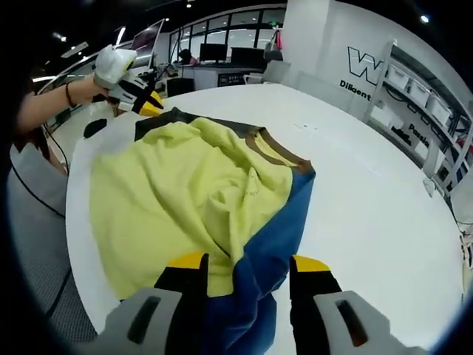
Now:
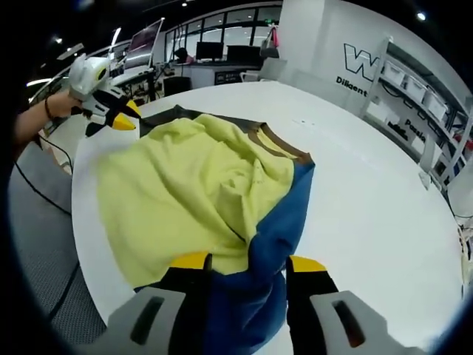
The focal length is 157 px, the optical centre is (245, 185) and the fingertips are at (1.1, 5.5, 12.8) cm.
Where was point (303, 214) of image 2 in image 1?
[300, 228]
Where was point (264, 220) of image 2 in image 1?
[257, 236]
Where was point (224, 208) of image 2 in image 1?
[211, 223]
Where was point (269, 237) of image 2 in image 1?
[261, 256]
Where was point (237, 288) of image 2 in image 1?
[221, 309]
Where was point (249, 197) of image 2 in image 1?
[241, 209]
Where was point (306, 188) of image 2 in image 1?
[305, 200]
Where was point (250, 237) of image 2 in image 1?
[236, 259]
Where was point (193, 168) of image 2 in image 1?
[182, 177]
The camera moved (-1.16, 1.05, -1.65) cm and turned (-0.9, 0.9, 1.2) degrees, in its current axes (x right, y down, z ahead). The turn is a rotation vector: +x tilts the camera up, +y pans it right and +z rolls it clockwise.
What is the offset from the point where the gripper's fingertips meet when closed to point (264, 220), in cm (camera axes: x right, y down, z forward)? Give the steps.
Same point in image 1: (257, 236)
Lens distortion: too large to triangulate
Depth ≈ 16.8 cm
Right of the camera = (x − centre x) × depth / focal length = (264 − 245) × 16.8 / 157 = 2.0 cm
Down from the camera = (y − centre y) × depth / focal length = (220 − 185) × 16.8 / 157 = 3.7 cm
From the fingertips = (right, down, depth) − fingertips = (2.0, 3.7, 16.8) − (1.1, 5.5, 12.8) = (0.9, -1.8, 4.0) cm
Between the fingers? no
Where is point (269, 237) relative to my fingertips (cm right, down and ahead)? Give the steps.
Same point in image 1: (261, 256)
Lens distortion: too large to triangulate
Depth ≈ 14.8 cm
Right of the camera ≈ 2.3 cm
Down from the camera ≈ 5.2 cm
From the fingertips = (right, down, depth) − fingertips = (2.3, 5.2, 14.8) − (1.1, 5.5, 12.8) = (1.2, -0.3, 2.0) cm
Between the fingers? no
